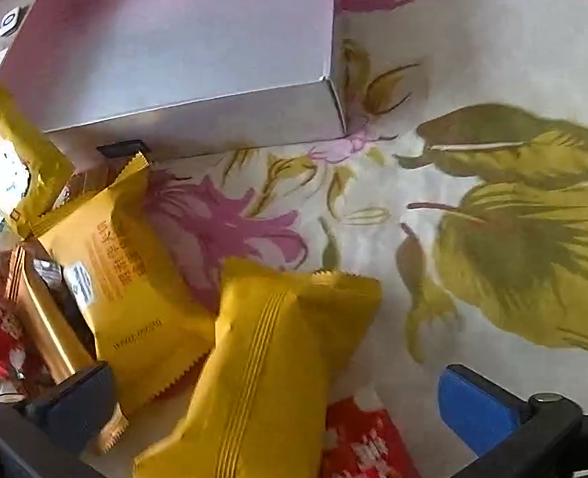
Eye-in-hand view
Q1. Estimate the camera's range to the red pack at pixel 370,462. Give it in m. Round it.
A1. I'd estimate 0.17 meters.

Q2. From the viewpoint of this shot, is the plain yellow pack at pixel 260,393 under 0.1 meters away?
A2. No

